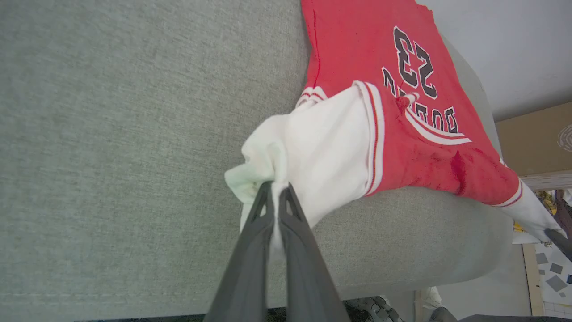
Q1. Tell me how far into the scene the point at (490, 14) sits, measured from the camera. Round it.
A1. about 56 centimetres

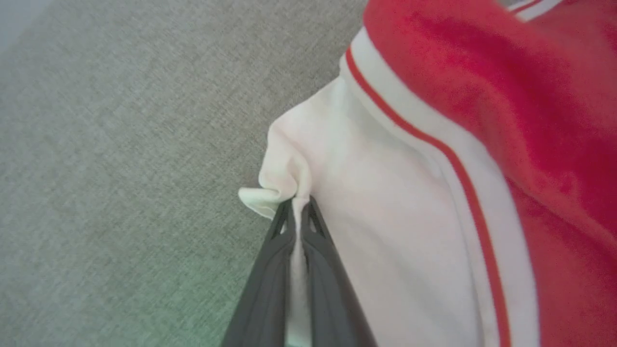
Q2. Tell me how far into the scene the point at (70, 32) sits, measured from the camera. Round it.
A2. about 11 centimetres

